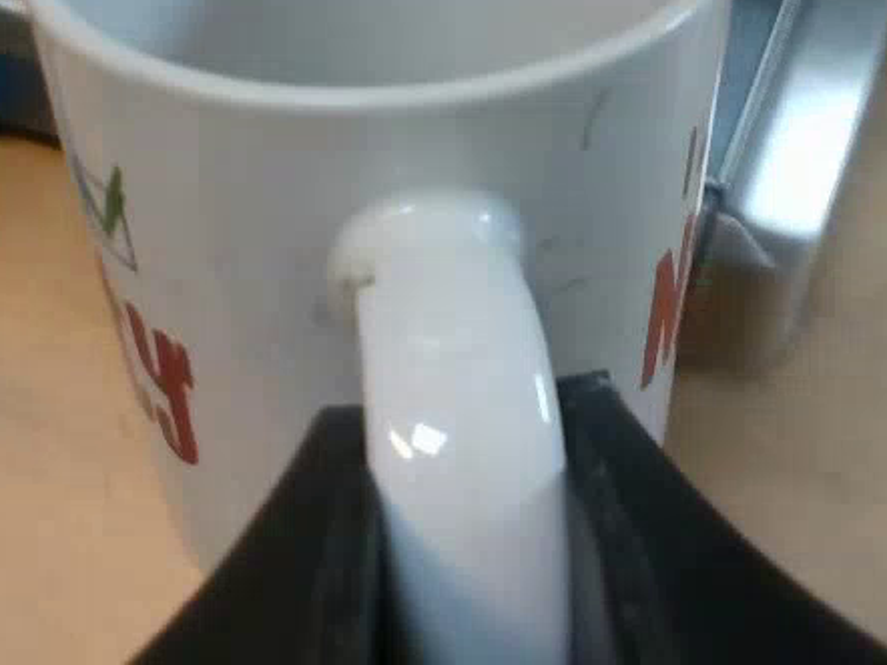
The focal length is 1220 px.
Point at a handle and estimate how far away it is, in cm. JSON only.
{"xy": [466, 453], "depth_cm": 9.6}
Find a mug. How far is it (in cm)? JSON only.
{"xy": [380, 37], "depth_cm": 17.7}
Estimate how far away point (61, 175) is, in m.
0.36
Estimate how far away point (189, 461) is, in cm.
15.0
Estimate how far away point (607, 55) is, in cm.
12.0
